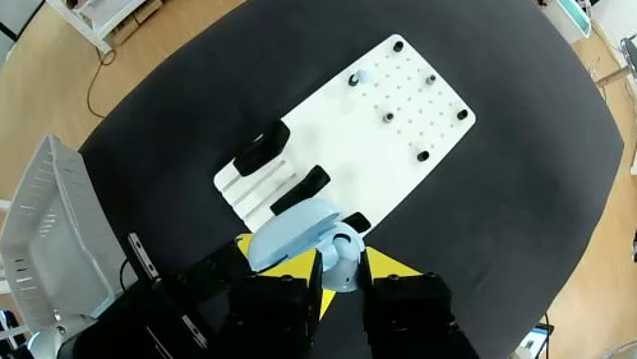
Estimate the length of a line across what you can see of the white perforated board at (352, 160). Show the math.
Real size ≈ 15.6 cm
Endpoints: (304, 102), (392, 207)
Apparent size = √((392 − 304)² + (207 − 102)²) = 137 px
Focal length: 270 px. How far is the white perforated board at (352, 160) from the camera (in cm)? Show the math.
Depth = focal length × real size ÷ apparent size = 270 × 15.6 ÷ 137 = 30.7 cm
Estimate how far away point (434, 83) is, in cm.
32.9
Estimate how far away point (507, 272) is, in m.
0.305
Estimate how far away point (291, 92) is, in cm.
31.3
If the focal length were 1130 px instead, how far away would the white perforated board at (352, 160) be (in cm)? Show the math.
Depth = focal length × real size ÷ apparent size = 1130 × 15.6 ÷ 137 = 128.7 cm
